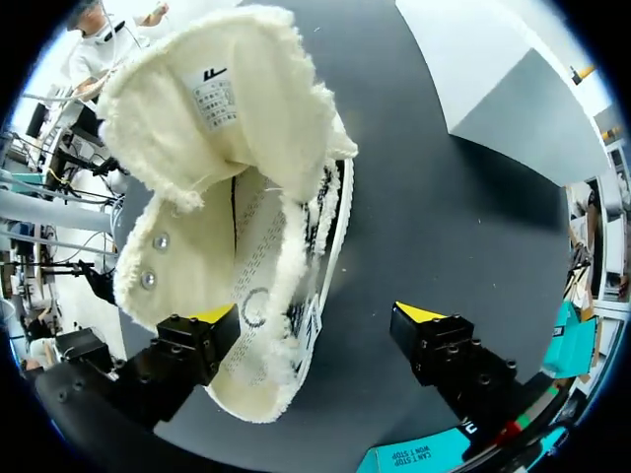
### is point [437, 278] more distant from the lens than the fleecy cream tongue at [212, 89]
yes

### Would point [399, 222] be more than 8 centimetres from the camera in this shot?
yes

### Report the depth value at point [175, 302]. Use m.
approx. 0.086 metres

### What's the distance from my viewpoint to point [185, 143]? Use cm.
approx. 6.5 centimetres

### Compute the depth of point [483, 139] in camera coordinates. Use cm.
approx. 14.7 centimetres

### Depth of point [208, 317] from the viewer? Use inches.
approx. 3.2 inches

